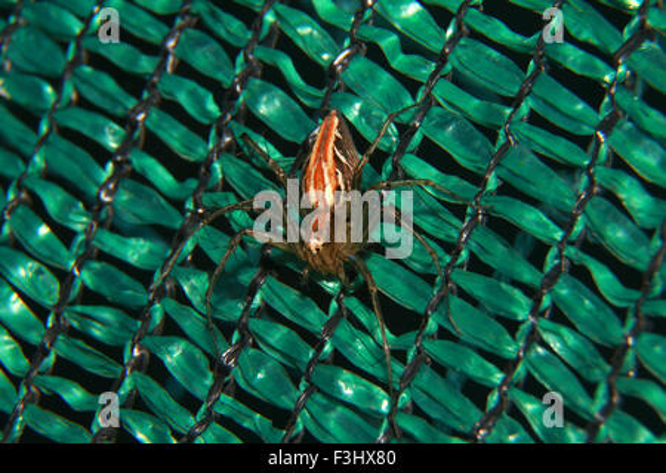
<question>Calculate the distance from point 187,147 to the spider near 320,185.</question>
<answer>~0.9 centimeters</answer>
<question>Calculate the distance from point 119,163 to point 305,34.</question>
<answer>~1.3 centimeters</answer>
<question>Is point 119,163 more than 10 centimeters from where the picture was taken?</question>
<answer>no</answer>
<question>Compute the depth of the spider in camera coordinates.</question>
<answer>About 4.9 centimeters.</answer>
